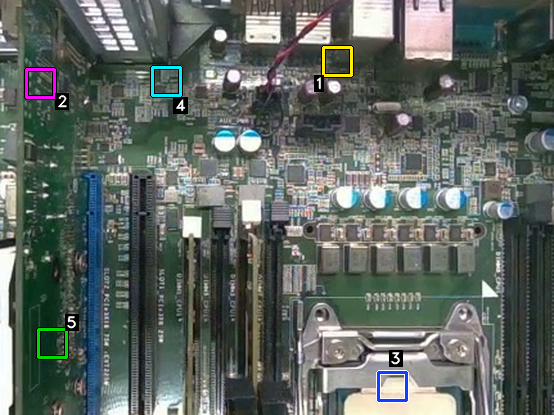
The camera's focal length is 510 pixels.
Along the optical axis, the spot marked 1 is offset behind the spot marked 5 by 6.1 centimetres.
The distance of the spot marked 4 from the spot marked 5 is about 10.4 centimetres.
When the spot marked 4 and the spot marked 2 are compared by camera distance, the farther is the spot marked 4.
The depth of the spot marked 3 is 19.6 centimetres.
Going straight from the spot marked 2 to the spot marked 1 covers 11.3 centimetres.
